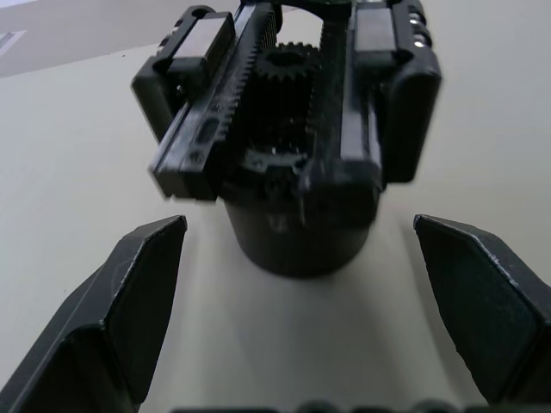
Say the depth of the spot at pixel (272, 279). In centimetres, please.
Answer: It's about 10.9 centimetres away.
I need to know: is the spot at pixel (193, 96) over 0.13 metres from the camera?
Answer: no
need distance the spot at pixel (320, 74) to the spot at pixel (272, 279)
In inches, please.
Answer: About 2.5 inches.
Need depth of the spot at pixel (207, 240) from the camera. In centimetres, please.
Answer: 12.2 centimetres.
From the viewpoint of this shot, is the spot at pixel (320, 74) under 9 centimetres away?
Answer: yes
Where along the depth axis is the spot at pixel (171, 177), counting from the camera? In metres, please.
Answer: The camera is 0.060 metres from the spot at pixel (171, 177).
